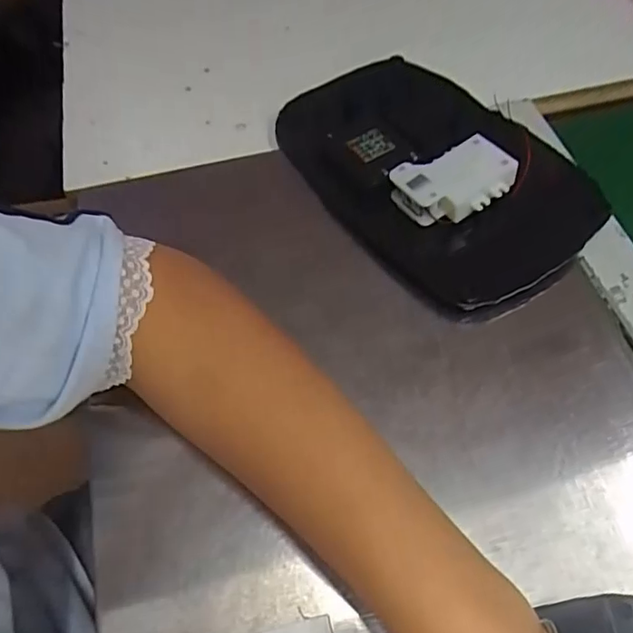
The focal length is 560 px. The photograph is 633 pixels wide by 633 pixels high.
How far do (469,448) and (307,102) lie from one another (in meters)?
0.276

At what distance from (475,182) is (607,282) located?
0.321 ft

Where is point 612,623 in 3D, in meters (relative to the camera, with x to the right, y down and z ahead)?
(0.124, 0.128, 0.233)

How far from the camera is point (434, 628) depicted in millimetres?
187

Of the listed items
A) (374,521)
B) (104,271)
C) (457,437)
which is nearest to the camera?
(374,521)

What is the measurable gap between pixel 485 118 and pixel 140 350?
0.919ft

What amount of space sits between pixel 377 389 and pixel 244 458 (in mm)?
94

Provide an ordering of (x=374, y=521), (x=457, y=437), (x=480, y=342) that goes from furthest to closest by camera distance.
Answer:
(x=480, y=342)
(x=457, y=437)
(x=374, y=521)

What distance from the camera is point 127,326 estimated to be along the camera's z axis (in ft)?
0.831

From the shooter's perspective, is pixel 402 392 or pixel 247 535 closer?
pixel 247 535

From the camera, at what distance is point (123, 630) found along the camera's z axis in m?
0.365

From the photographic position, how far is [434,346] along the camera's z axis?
317 mm

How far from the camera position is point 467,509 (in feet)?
0.898

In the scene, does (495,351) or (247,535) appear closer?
(247,535)

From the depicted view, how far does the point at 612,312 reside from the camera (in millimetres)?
323

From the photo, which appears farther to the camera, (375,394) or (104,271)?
(375,394)

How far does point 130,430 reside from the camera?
322 mm

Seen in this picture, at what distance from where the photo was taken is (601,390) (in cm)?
29.6

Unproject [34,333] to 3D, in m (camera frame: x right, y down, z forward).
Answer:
(-0.113, 0.007, 0.224)

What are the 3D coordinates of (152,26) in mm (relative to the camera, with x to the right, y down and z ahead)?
(-150, -266, 513)

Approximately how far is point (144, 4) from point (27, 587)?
46.9cm

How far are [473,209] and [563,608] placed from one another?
0.692 feet

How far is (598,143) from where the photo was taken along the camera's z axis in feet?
1.527
